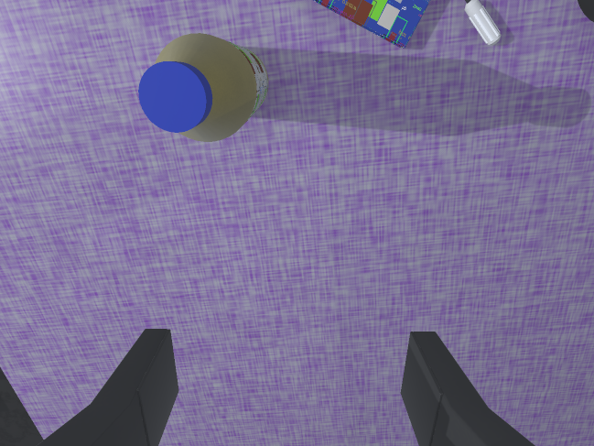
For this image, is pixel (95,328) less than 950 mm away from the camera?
Yes.

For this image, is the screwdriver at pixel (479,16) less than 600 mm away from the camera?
Yes.

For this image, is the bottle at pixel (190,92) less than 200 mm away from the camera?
Yes.

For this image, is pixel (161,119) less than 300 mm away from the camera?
Yes.

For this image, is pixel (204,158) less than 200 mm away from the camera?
No.

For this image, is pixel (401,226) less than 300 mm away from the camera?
No.

